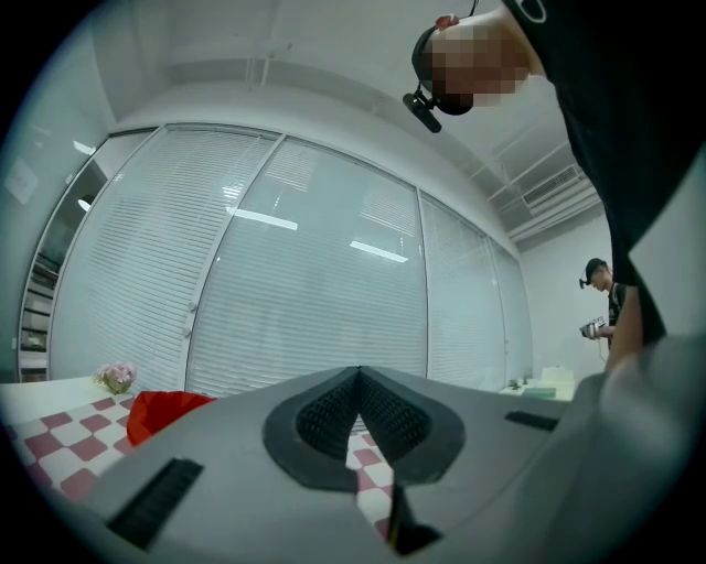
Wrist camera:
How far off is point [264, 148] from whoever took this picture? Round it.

82 cm

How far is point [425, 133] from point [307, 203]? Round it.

195 cm

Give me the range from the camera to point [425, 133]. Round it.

155 cm

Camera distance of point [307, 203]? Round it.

80 cm

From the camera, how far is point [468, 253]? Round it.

128 cm

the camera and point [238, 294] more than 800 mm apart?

No

